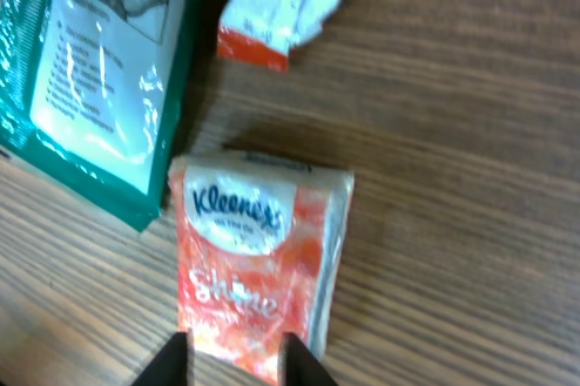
Question: Approach-axis distance from fingertips to the package at (261,204), please. Report lengths in millimetres.
Answer: Approx. 28 millimeters.

Question: You're looking through the wrist camera. How would you move to aim straight at the package at (261,204), in millimetres?
Answer: Right by 7 millimeters; up by 28 millimeters.

